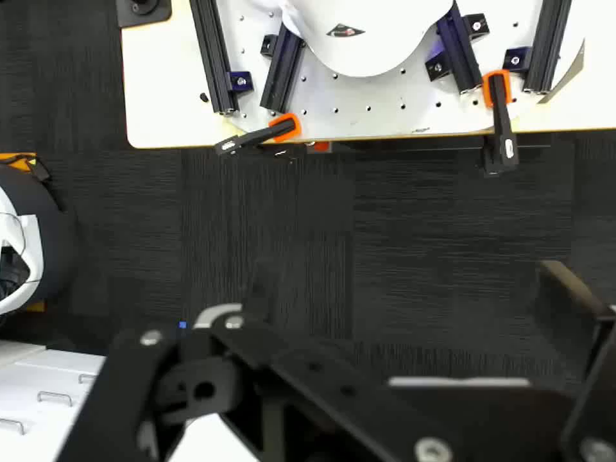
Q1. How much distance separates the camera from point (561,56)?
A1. In camera coordinates, point (561,56) has a depth of 0.52 m.

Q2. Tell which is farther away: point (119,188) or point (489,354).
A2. Of point (119,188) and point (489,354), the more remote from the camera is point (119,188).

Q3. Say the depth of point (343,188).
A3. Relative to the camera, point (343,188) sits at a depth of 1.54 m.

